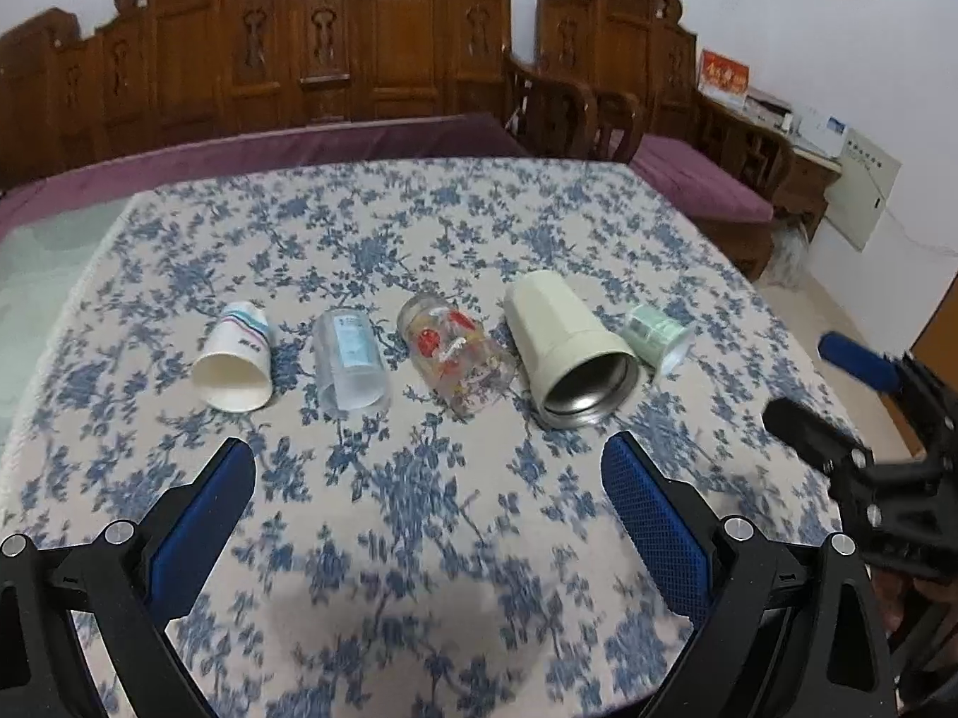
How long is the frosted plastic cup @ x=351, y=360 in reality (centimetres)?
My estimate is 8.9 cm.
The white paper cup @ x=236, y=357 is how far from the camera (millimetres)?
The white paper cup @ x=236, y=357 sits about 317 mm away.
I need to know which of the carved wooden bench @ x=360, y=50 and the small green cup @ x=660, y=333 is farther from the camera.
The carved wooden bench is further away.
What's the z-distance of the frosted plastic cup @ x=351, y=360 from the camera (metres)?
0.328 m or so.
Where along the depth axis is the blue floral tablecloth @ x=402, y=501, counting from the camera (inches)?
11.9 in.
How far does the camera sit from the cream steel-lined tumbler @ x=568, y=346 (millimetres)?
Close to 315 mm.
